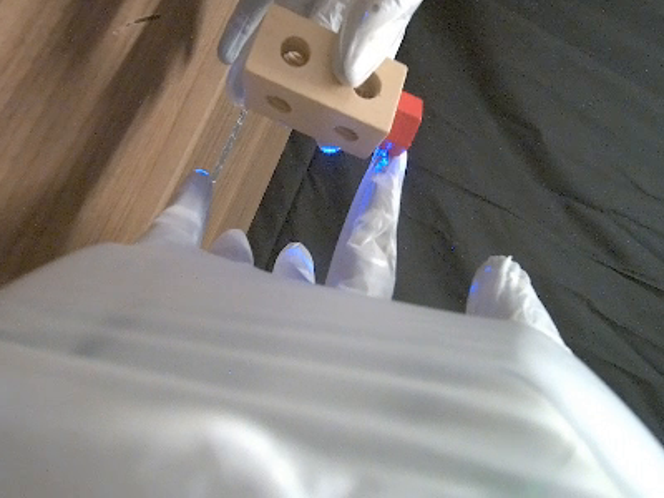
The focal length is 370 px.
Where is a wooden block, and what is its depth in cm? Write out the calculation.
Pixel: (296, 92)
Opposite edges: (251, 52), (392, 119)
Span in the image = √((392 − 251)² + (119 − 52)²) = 156 px
Actual span ≈ 5.5 cm
Distance from the camera = focal length × actual span / span in the image = 370 × 5.5 / 156 = 13.0 cm
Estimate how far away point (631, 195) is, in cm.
72.2
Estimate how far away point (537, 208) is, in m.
0.698
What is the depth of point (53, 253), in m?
0.201
